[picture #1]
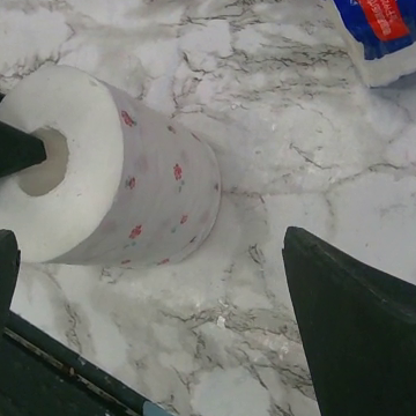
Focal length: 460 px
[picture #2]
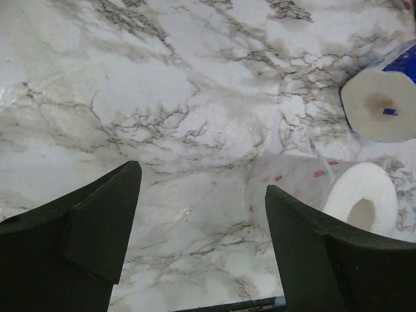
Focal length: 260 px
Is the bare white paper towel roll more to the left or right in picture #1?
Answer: left
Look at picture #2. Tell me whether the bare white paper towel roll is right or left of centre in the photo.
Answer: right
